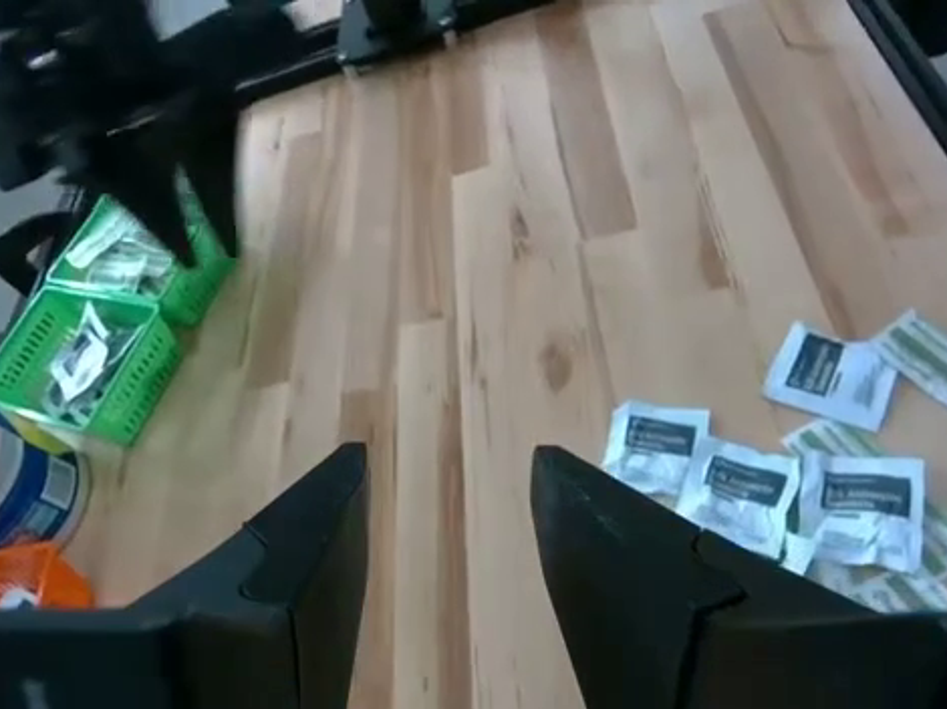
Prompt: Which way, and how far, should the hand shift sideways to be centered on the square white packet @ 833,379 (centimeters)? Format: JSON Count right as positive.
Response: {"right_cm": 22.3}

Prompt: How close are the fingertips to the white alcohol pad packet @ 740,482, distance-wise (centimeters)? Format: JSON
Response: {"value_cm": 28.9}

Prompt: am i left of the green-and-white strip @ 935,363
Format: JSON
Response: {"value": true}

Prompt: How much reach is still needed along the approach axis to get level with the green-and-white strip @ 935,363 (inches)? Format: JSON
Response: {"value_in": 8.8}

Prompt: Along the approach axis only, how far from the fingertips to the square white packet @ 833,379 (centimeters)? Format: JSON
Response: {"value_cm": 23.2}

